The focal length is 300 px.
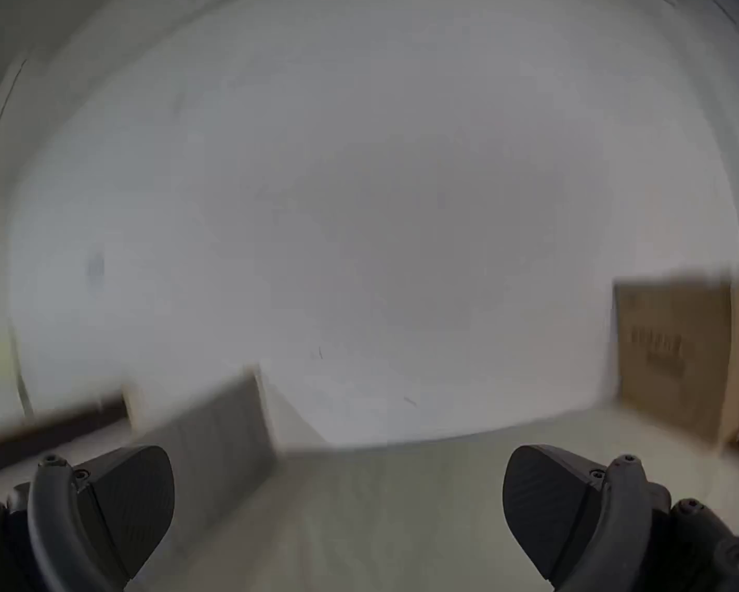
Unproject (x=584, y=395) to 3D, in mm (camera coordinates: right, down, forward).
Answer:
(905, 393, 983)

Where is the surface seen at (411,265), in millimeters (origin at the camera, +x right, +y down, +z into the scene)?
(156, -111, 1074)

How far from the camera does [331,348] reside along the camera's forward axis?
1.110 metres

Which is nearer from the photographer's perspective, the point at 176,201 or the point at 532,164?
the point at 532,164

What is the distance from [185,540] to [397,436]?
0.833 metres

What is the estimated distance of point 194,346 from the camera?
1166 mm

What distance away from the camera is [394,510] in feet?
2.203

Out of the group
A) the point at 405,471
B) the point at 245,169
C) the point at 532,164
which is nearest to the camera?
the point at 405,471

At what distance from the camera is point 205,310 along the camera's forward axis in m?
1.161

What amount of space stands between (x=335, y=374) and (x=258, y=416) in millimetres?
359

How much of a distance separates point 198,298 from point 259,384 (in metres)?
0.471

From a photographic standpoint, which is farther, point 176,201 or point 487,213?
point 176,201

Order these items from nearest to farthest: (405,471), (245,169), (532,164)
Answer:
(405,471) → (532,164) → (245,169)

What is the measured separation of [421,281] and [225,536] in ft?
3.499

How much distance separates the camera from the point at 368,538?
0.570 meters

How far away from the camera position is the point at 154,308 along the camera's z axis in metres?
1.190

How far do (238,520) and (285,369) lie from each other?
0.610 metres

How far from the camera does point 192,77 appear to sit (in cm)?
118.4

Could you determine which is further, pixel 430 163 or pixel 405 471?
pixel 430 163

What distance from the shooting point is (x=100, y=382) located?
1.235 m

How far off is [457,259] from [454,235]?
9.0cm

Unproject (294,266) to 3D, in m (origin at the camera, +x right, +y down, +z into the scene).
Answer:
(-0.291, -0.116, 1.122)

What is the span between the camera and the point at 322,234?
1.109 metres
